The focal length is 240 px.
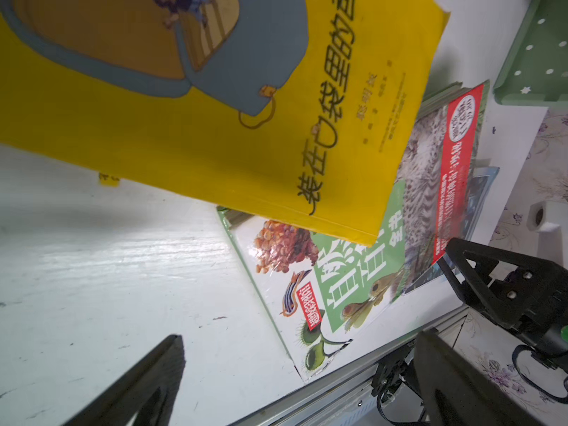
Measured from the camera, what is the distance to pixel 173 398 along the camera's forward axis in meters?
0.092

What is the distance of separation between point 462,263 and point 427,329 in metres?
0.303

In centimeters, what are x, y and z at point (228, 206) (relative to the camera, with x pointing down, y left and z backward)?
(-0.3, 2.5, -11.2)

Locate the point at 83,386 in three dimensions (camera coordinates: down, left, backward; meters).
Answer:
(0.092, 0.113, -0.146)

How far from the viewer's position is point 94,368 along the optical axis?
0.478ft

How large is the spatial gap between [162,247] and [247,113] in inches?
3.41

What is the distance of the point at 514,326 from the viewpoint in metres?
0.210

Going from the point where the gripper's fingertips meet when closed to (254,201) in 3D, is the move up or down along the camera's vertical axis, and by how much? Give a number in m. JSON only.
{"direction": "up", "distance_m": 0.054}

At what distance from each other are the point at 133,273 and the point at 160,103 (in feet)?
0.295

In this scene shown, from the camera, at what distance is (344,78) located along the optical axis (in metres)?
0.124

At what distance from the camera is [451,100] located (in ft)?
0.597

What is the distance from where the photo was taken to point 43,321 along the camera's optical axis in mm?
126

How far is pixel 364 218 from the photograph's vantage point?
146 millimetres

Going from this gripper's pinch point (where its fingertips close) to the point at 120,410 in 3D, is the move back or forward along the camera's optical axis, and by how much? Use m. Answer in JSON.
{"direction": "back", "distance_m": 0.029}

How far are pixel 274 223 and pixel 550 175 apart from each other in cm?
70.7

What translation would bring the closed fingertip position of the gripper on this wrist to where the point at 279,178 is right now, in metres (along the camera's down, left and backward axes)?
(-0.066, 0.009, -0.024)

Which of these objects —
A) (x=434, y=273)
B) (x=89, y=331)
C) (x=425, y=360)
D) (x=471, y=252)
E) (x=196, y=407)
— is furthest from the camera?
(x=434, y=273)

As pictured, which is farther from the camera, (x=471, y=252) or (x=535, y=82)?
(x=535, y=82)

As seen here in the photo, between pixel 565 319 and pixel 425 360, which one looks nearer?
pixel 425 360

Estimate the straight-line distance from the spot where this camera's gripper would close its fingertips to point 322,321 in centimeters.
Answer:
11.8

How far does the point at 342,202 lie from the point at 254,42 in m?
0.086

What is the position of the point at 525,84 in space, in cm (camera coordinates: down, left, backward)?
(-14.6, -29.4, -26.7)

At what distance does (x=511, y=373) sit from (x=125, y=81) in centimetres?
85.9

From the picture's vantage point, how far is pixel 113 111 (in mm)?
92

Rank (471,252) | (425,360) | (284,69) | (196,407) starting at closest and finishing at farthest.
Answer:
(425,360) < (284,69) < (196,407) < (471,252)

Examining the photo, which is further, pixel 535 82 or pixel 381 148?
pixel 535 82

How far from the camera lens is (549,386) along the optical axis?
48.7 centimetres
